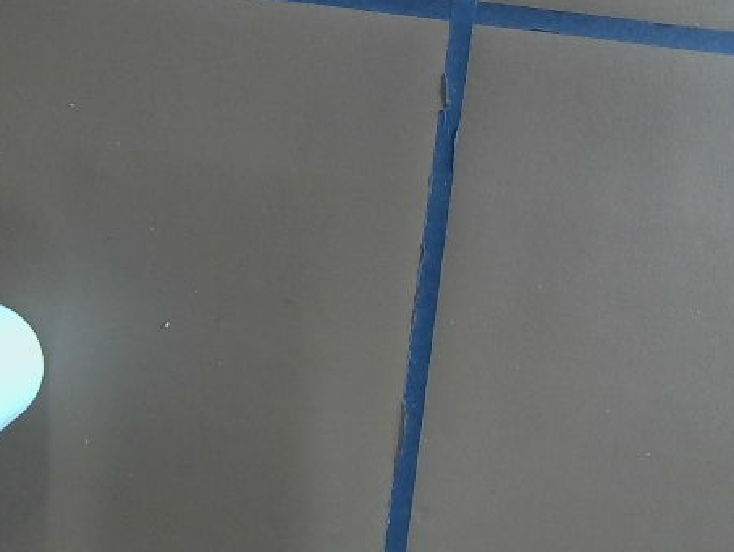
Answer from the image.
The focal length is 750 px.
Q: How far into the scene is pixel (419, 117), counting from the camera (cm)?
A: 33.3cm
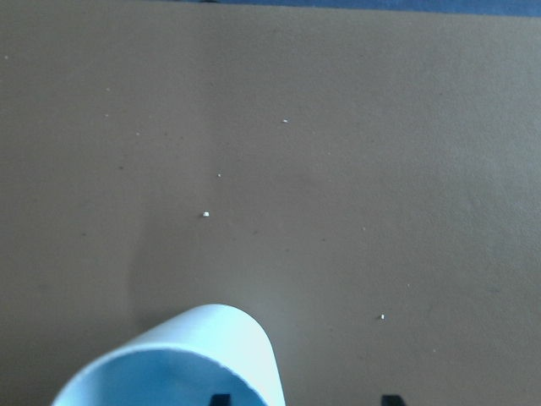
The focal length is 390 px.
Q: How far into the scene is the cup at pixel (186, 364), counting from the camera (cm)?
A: 19.6cm
